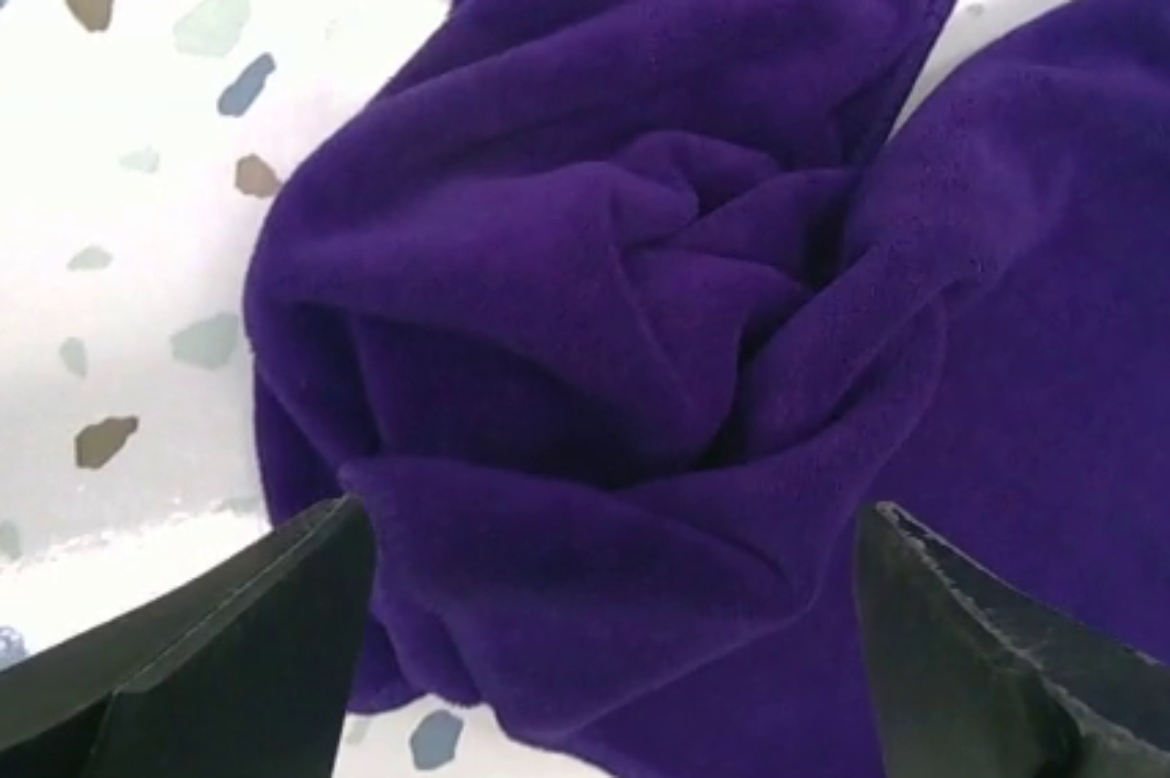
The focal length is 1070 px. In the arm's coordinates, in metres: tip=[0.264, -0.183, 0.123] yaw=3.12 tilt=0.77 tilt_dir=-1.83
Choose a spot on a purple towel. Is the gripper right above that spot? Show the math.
Purple towel: at (609, 308)
Going straight down, the gripper lands at: (544, 435)
Gap right in the image ≈ 0.011 m
Gap up in the image ≈ 0.026 m
Image right, in the arm's axes = (cos(yaw), sin(yaw)) = (cos(3.12), sin(3.12)) = (-1.000, 0.022)
Image up, in the arm's axes = (-sin(yaw), cos(yaw)) = (-0.022, -1.000)
Move = gap right × image right + gap up × image up = 0.011 × (-1.000, 0.022) + 0.026 × (-0.022, -1.000) = (-0.012, -0.026) m
Goal = tip + move = (0.264, -0.183) + (-0.012, -0.026) = (0.252, -0.209) m
Distance to move = √((-0.012)² + (-0.026)²) = 0.029 m
Lined up (within 0.02 m)? 0.029 ≥ 0.02, so no
